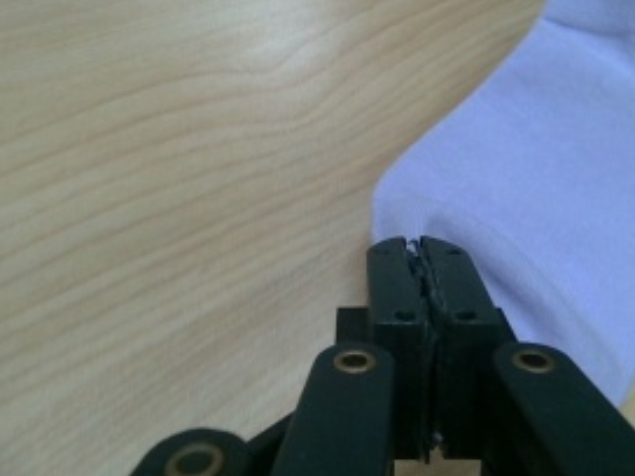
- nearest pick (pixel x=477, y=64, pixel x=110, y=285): pixel x=110, y=285
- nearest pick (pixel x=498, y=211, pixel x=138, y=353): pixel x=138, y=353
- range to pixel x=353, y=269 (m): 0.14
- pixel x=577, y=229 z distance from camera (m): 0.14
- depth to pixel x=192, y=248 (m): 0.14
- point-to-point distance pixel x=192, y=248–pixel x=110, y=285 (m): 0.02
